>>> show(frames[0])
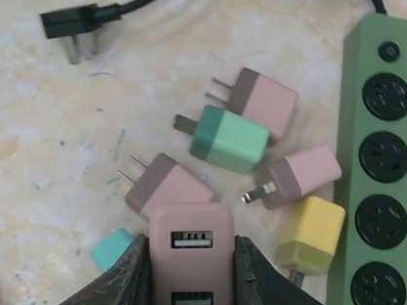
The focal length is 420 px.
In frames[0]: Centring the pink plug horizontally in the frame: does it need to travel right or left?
left
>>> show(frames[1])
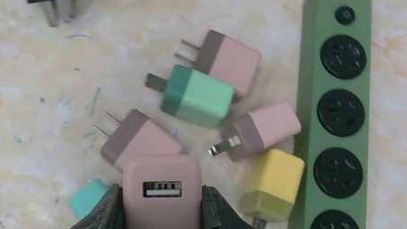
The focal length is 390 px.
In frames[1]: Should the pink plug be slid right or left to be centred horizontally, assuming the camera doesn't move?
left
